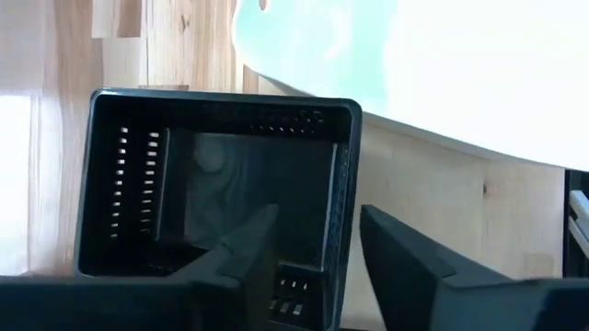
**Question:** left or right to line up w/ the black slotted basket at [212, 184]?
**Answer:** Left, no doubt.

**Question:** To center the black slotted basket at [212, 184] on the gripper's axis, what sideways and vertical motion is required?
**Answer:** The gripper should go 72 millimetres to the left and 30 millimetres down.

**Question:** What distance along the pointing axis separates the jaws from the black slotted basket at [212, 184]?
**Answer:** I'd say 105 millimetres.

